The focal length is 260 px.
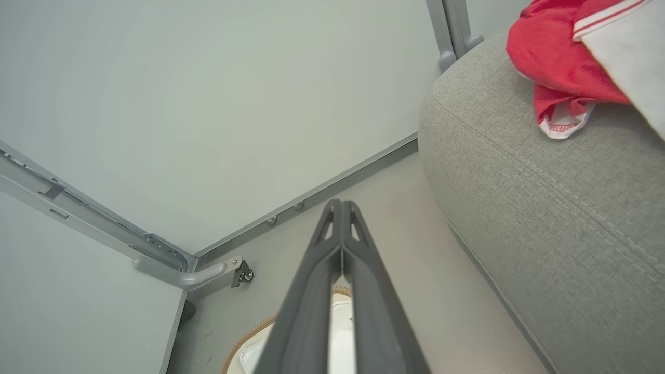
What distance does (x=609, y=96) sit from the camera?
153 millimetres

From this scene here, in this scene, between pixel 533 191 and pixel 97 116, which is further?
pixel 97 116

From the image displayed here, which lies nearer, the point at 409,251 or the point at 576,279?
the point at 576,279

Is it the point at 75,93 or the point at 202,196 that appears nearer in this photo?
the point at 75,93

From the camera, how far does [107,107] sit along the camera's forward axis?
532mm

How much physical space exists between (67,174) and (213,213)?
362mm

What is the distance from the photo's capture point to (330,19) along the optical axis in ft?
1.641

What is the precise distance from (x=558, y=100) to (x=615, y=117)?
0.037 metres

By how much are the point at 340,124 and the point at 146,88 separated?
0.430 meters

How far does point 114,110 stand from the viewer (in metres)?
0.537

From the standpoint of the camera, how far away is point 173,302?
0.705 meters

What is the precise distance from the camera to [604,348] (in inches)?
6.25

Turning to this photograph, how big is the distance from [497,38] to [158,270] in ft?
2.920

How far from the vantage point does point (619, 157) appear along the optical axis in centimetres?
15.7

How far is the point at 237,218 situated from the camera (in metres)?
0.792

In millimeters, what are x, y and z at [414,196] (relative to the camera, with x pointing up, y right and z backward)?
(-25, 212, -653)

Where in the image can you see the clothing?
(566, 56)

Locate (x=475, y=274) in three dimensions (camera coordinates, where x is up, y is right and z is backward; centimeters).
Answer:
(-16.3, 26.6, -46.7)

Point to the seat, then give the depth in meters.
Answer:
(545, 192), 0.189 meters
